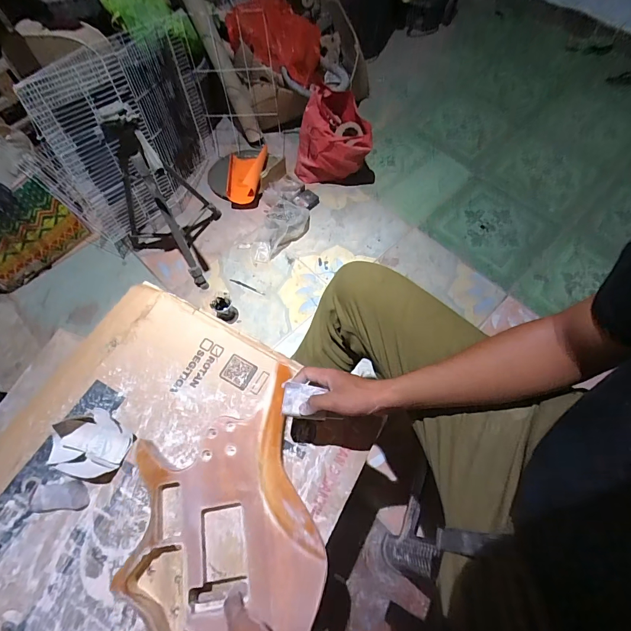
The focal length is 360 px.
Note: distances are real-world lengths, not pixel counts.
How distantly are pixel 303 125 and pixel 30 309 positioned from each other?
42.52 inches

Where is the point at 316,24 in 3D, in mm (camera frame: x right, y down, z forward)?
(3, -1128, 1400)

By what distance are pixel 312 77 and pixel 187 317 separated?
1204 mm

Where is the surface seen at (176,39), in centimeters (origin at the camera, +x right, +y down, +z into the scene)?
(-45.0, -89.5, 117.0)

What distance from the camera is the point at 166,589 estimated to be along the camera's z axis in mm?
510

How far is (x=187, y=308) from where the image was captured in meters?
0.68

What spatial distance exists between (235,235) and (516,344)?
3.585ft

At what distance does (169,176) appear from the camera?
1.13 metres

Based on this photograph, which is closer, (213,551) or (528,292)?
(213,551)

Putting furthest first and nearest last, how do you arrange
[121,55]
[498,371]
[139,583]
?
[121,55] → [139,583] → [498,371]

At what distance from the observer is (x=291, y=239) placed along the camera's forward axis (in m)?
1.27

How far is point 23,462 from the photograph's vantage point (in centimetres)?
56.5

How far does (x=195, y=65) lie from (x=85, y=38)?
1.108 feet

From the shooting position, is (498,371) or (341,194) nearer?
(498,371)

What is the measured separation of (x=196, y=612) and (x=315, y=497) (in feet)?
0.69

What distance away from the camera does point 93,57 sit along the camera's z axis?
0.99 meters

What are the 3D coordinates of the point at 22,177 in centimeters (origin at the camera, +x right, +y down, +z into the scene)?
(-83.5, -39.4, 103.0)

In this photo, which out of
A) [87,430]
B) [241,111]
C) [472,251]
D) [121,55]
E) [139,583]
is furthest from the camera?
[241,111]

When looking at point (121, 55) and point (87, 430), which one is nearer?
point (87, 430)

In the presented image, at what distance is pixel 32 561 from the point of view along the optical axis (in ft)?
1.70

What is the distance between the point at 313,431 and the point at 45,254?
3.742ft

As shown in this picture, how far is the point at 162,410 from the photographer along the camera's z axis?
610mm

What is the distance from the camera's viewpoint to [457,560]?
42.1 centimetres
